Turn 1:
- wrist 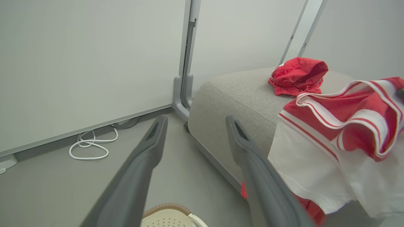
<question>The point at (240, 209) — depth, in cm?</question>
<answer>51.2 centimeters</answer>
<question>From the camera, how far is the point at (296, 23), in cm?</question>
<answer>122.2 centimeters</answer>
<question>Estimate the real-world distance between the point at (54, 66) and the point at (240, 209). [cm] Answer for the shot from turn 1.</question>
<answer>74.3 centimeters</answer>
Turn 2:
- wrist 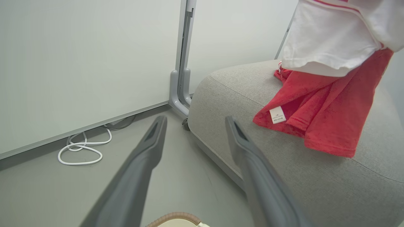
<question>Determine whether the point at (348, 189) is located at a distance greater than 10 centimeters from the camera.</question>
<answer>yes</answer>
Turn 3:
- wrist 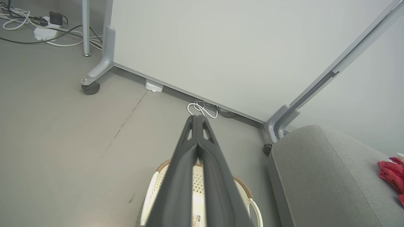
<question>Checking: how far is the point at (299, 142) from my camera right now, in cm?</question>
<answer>58.6 centimeters</answer>
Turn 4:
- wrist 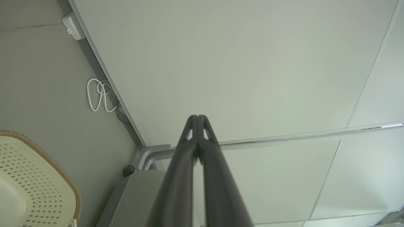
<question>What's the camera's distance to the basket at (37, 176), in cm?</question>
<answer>35.5 centimeters</answer>
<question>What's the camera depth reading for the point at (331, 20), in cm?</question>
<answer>55.3 centimeters</answer>
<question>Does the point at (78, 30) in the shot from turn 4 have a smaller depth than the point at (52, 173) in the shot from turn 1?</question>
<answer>no</answer>
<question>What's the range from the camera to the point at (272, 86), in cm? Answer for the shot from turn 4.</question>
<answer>71.2 centimeters</answer>
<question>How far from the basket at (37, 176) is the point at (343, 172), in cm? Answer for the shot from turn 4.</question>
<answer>153.6 centimeters</answer>
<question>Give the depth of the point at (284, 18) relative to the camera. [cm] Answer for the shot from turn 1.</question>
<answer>108.6 centimeters</answer>
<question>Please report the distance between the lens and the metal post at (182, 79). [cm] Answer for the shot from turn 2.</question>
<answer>78.6 centimeters</answer>
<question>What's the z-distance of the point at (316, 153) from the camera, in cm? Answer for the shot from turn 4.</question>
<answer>92.5 centimeters</answer>
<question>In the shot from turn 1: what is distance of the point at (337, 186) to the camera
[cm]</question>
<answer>21.0 centimeters</answer>
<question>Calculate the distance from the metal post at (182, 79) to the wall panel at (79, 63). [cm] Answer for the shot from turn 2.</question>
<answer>43.1 centimeters</answer>
